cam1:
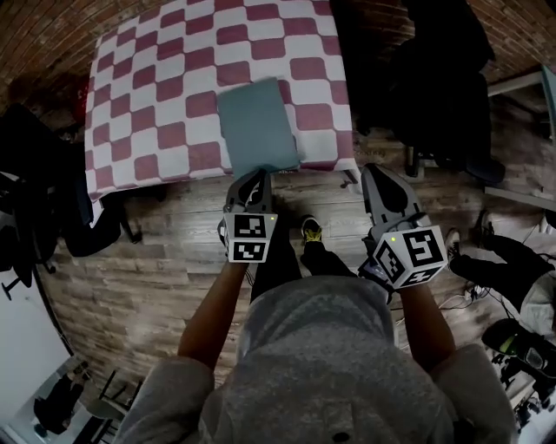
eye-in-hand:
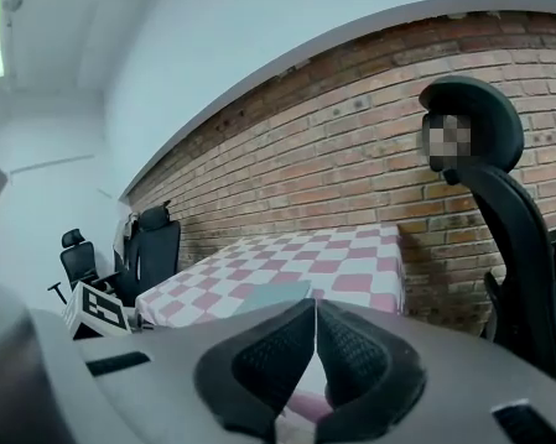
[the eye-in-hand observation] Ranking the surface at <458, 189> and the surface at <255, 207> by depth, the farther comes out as the surface at <255, 207>.
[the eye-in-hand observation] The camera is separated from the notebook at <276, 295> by 39.7 cm.
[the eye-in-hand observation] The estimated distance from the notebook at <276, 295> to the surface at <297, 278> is 8.3 cm.
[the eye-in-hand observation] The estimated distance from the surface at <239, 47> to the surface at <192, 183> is 88.4 cm.
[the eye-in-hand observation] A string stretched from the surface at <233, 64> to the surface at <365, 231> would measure 84.4 cm.
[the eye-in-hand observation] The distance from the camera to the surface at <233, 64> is 62.8 cm.
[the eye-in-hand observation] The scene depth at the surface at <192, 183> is 124.2 cm.
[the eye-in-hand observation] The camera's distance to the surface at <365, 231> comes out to 61.2 cm.
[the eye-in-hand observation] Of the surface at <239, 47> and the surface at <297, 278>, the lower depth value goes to the surface at <297, 278>.
